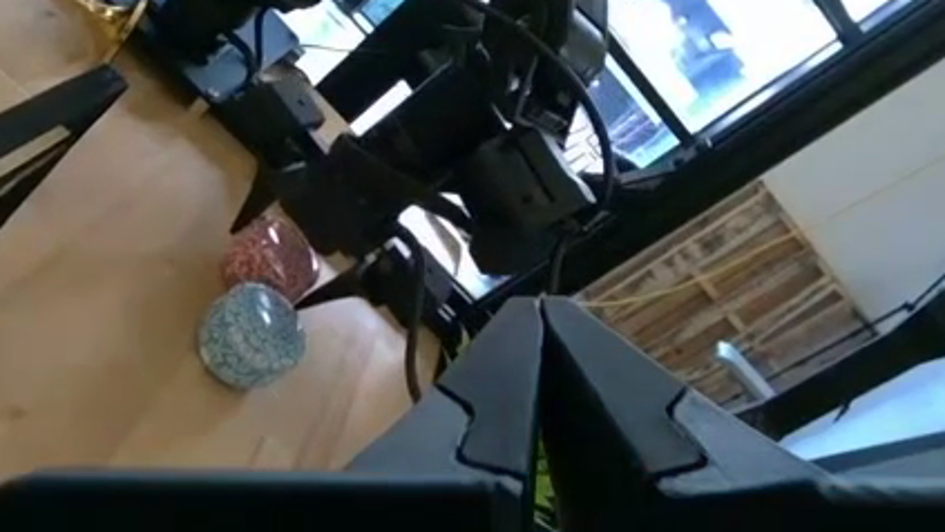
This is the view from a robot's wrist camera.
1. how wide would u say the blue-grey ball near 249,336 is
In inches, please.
2.4 inches
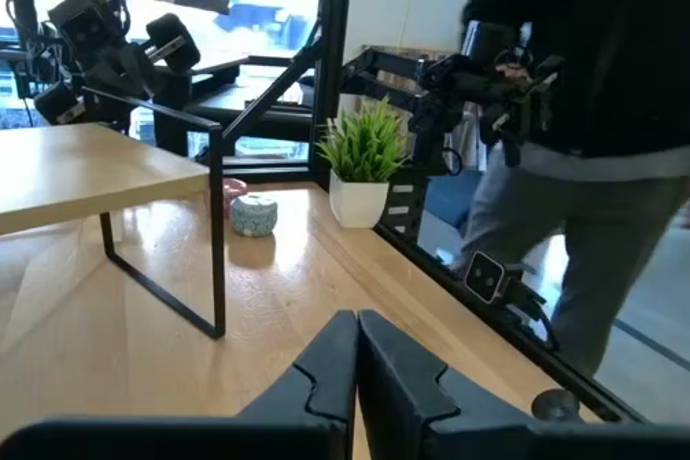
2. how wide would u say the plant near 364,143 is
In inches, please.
3.8 inches
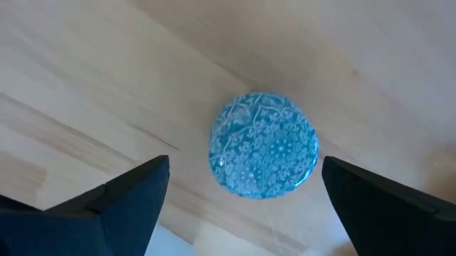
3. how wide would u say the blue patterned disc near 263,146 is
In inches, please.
2.3 inches
